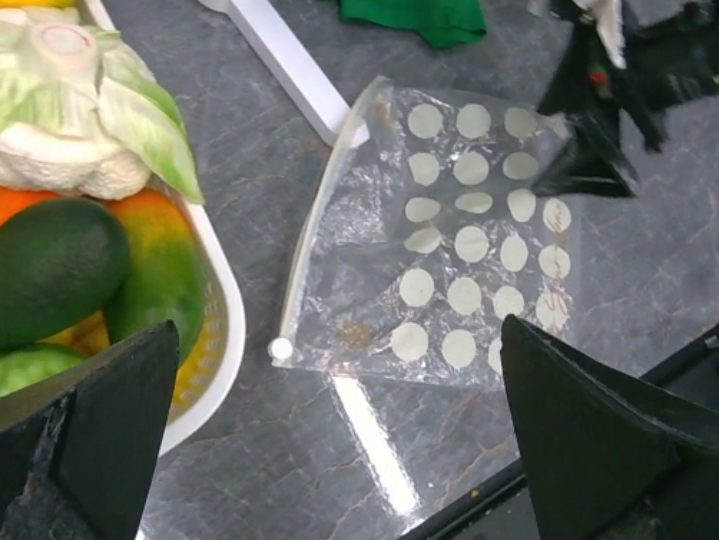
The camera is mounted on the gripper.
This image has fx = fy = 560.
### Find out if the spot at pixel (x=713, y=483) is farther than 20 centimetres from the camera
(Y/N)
N.

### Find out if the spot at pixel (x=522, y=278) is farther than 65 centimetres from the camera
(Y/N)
N.

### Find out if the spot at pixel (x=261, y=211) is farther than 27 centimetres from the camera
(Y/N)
Y.

